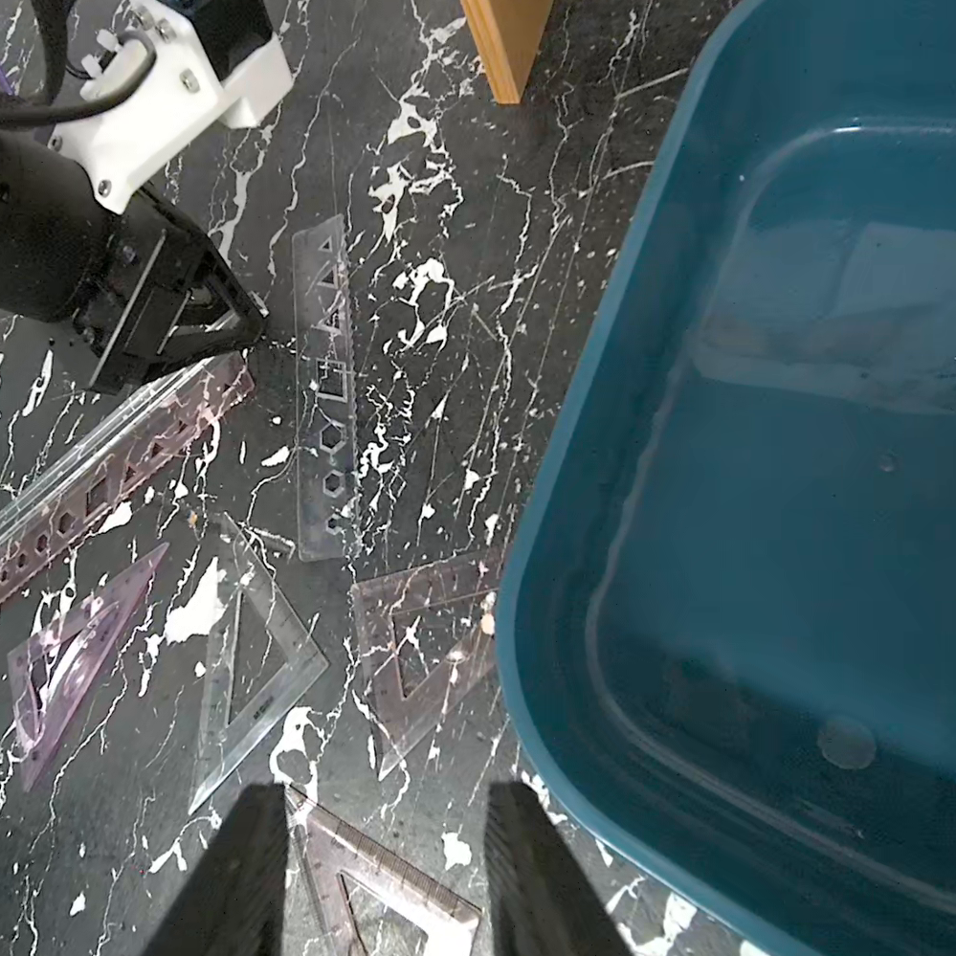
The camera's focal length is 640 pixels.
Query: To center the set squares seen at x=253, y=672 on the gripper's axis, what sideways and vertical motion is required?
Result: Left by 2.4 inches, down by 4.7 inches.
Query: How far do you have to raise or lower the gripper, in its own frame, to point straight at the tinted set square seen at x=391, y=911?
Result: Down by 6.1 inches.
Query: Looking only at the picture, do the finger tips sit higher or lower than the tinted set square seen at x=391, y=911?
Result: Higher.
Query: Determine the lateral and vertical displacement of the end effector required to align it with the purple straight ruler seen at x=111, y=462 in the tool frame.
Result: Left by 6.1 inches, down by 3.0 inches.
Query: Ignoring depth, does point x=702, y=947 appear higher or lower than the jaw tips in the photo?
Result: Lower.
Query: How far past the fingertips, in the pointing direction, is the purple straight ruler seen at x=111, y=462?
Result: 9.8 inches.
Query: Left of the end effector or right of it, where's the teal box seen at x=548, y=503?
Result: Right.
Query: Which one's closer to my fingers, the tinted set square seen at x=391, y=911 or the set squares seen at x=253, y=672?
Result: The tinted set square.
